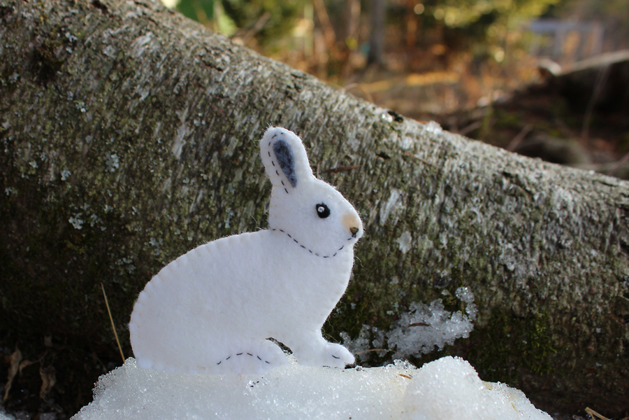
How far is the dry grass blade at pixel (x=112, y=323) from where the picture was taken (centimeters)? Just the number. 19
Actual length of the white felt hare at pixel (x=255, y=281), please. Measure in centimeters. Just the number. 8
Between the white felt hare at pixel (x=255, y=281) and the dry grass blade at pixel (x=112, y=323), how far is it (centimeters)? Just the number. 7
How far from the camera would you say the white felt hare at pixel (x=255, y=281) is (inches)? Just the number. 6
